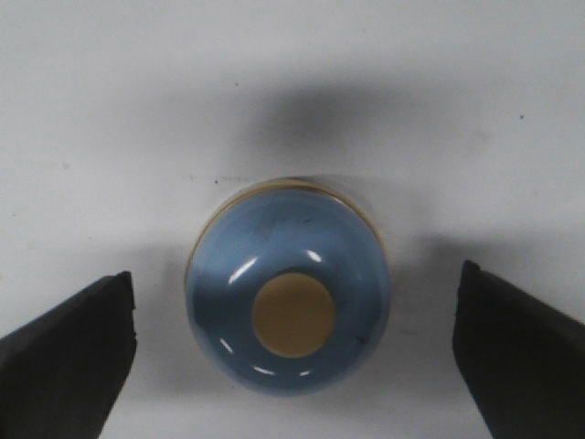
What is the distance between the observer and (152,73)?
15.0 cm

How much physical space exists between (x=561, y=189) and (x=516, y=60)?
0.046m

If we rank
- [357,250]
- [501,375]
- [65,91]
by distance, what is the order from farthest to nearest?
[65,91]
[357,250]
[501,375]

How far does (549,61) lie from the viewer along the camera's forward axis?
0.501 feet

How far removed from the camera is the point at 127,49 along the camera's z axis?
0.492 feet

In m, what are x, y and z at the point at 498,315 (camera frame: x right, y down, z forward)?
(0.044, 0.025, 0.097)

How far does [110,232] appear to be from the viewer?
0.153 meters

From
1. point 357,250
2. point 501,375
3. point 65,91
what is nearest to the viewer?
point 501,375

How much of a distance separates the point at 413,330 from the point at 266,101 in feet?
0.307

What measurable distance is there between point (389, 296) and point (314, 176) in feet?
0.158

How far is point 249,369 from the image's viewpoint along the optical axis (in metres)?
0.119

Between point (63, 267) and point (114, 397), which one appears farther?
point (63, 267)

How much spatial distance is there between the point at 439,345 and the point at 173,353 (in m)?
0.092

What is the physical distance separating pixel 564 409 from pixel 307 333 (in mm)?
55

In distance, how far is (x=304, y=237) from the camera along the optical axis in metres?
0.116

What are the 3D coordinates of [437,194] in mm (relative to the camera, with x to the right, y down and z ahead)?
(49, -2, 154)

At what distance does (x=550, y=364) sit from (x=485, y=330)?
0.021 metres

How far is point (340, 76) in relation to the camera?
15.2 cm

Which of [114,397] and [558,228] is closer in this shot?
[114,397]

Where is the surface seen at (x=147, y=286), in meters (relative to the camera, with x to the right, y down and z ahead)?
(-0.050, 0.030, 0.154)

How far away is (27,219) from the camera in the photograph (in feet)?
0.498

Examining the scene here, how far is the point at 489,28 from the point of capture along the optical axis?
152mm
